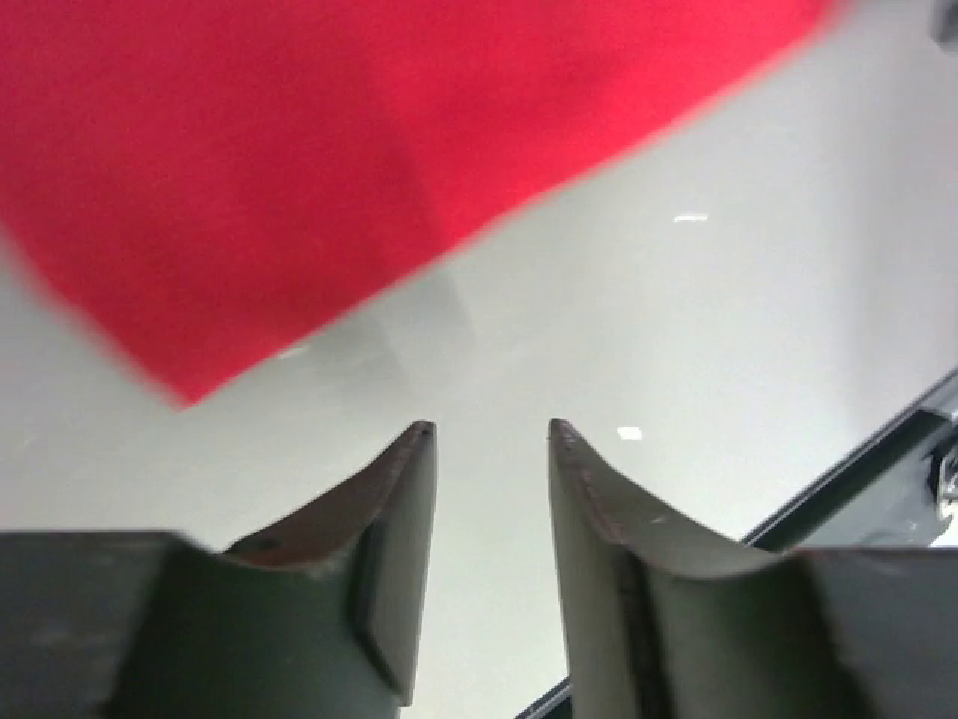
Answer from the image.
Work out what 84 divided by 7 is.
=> 84 divided by 7 is 12.
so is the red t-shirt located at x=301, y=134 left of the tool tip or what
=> Yes
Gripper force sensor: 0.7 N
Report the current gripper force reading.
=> The gripper force sensor reads 0.7 N.
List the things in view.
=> In view are a bright red fabric-like item, a pale shiny surface with a dark edge, two dark gripper fingers, and some partly visible items at the right edge.
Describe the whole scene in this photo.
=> A wrist or gripper camera looks down on a smooth, pale surface, with two dark gripper fingers reaching in from the bottom. A bright red, fabric-like item with a pointed corner covers much of the upper left. Past the surface's dark edge at the lower right, part of some other equipment can be seen.
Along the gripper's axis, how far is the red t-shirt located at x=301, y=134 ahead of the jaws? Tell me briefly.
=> Roughly 0.058 m ahead of the tips.
